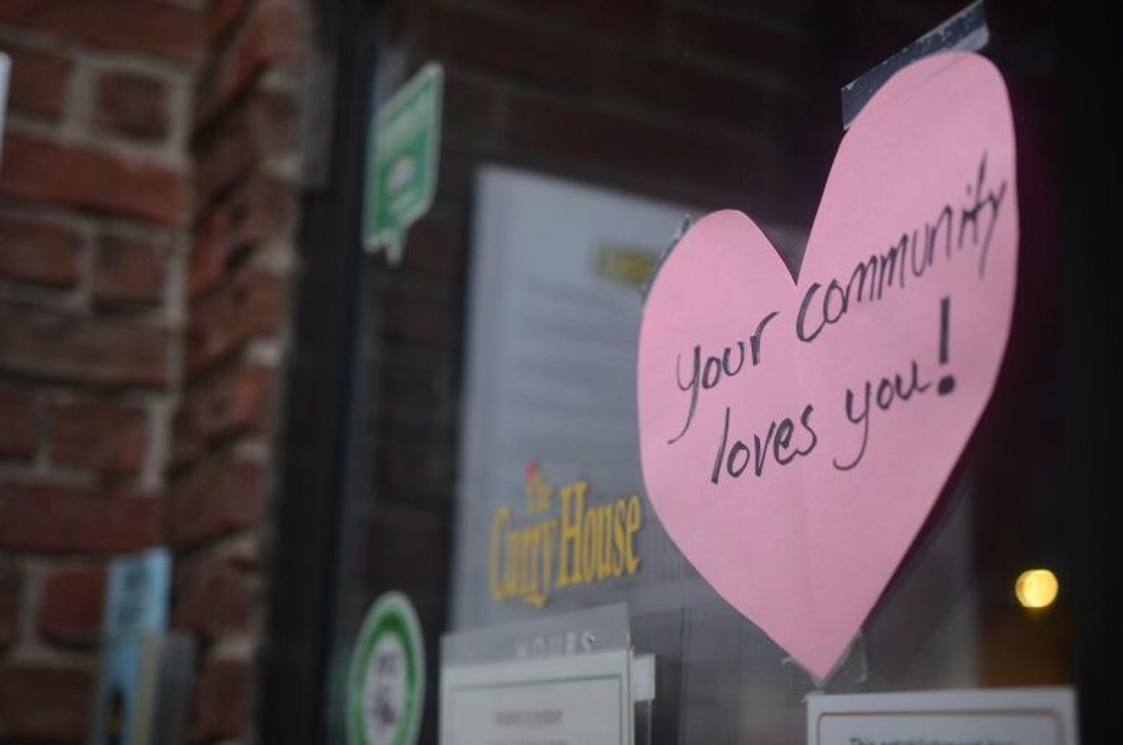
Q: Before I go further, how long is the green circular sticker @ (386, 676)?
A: 0.09 meters
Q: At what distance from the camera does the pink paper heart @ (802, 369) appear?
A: 0.93 meters
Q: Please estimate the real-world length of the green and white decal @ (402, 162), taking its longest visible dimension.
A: 0.13 meters
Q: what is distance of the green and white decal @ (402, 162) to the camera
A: 1.39 meters
